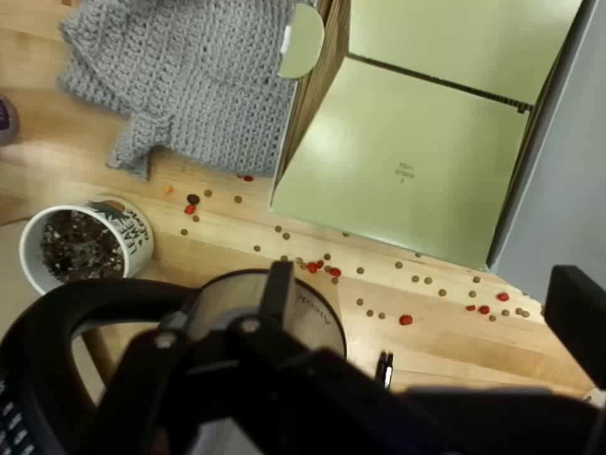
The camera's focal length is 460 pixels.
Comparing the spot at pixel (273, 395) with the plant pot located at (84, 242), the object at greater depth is the plant pot located at (84, 242).
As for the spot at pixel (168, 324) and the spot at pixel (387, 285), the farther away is the spot at pixel (387, 285).
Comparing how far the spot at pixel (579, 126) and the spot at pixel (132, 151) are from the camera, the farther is the spot at pixel (132, 151).
